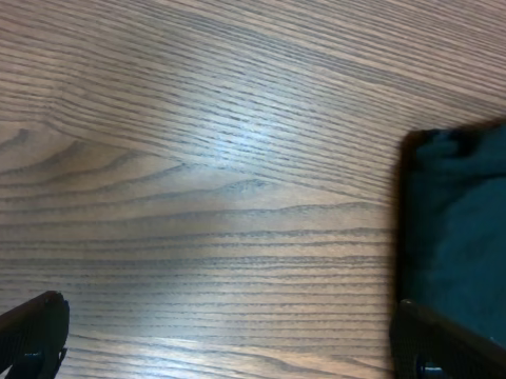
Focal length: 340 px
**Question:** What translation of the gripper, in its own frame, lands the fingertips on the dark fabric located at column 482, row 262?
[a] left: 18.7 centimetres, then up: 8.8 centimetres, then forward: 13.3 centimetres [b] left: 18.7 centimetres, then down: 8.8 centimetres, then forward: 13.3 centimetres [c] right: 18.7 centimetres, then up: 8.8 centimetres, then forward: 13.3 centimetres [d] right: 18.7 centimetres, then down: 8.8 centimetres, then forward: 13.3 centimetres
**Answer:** [d]

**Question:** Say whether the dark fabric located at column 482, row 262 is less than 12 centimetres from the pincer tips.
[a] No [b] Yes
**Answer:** [a]

